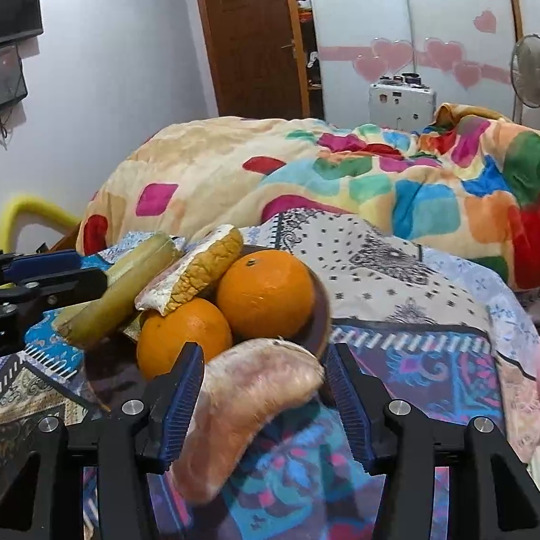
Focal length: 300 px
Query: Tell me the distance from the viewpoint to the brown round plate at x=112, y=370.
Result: 0.196m
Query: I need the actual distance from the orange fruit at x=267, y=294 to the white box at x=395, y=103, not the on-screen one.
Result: 1.579m
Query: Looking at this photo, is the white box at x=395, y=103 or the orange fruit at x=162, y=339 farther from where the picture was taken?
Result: The white box
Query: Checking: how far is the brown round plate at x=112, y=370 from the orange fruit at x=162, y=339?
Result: 0.078m
